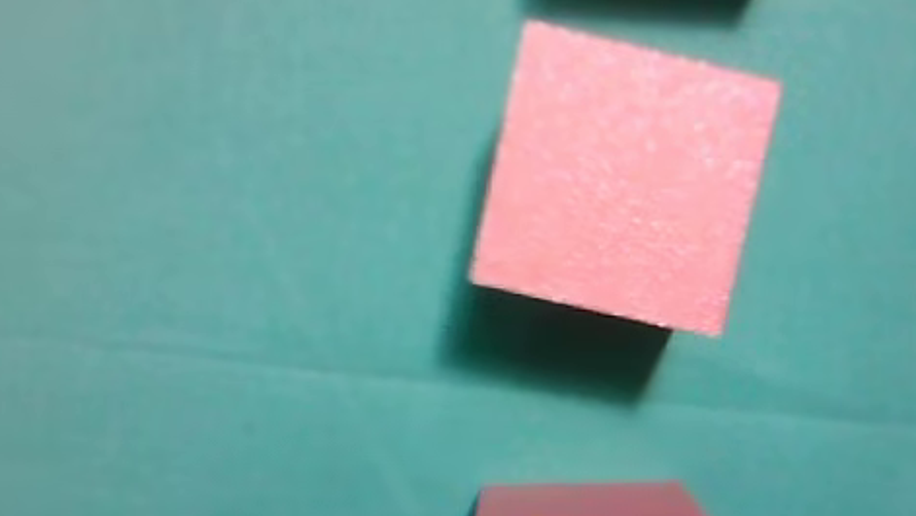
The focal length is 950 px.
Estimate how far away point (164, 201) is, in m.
0.14
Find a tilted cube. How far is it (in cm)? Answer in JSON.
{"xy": [627, 178], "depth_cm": 11.1}
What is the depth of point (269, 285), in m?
0.14
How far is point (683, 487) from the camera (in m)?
0.14
